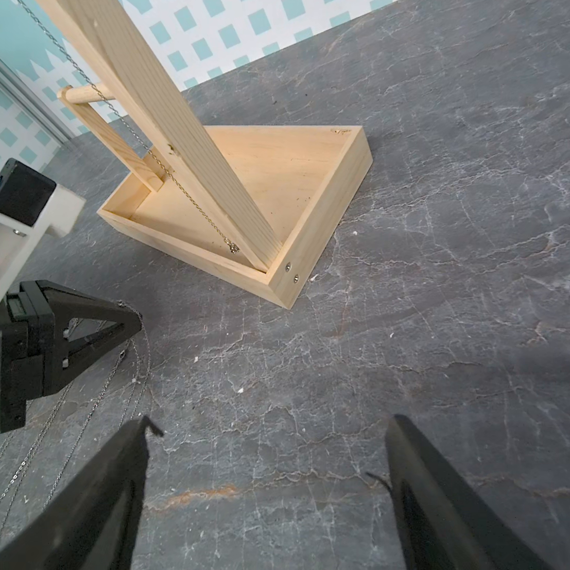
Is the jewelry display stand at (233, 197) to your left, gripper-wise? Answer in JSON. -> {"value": true}
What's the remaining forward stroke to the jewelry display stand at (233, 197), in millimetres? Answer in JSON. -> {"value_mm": 136}
